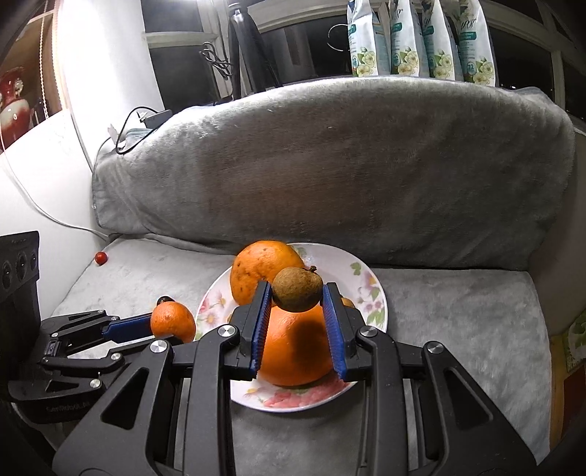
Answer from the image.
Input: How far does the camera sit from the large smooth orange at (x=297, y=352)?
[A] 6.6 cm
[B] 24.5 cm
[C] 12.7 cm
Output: C
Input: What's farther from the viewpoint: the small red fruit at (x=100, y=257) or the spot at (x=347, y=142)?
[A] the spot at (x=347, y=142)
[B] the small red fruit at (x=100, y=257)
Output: B
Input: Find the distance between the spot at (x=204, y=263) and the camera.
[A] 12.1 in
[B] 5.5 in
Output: A
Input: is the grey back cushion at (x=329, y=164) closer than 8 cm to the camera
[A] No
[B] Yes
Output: A
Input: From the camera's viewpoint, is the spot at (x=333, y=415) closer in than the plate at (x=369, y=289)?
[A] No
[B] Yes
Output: B
